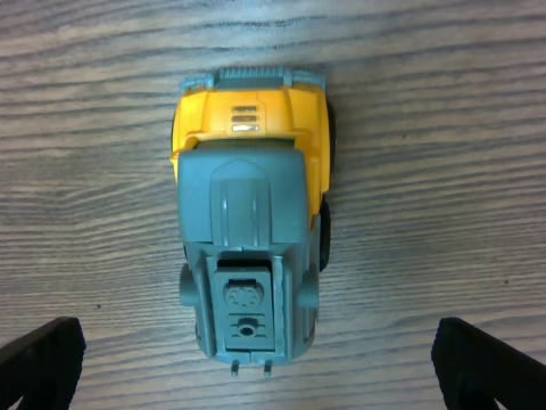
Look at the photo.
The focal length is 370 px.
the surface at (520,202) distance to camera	176 mm
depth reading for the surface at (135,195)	182 mm
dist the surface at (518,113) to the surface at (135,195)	177 mm
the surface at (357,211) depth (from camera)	180 mm
